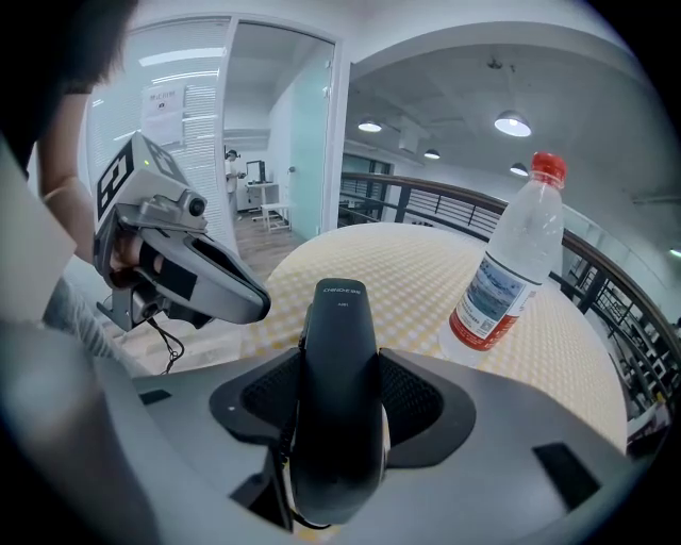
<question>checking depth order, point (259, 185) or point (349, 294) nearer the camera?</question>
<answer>Point (349, 294).</answer>
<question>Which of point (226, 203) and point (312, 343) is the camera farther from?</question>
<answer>Point (226, 203).</answer>
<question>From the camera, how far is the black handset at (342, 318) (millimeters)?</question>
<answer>~121 mm.</answer>
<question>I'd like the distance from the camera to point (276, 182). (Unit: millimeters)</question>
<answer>~3198 mm.</answer>
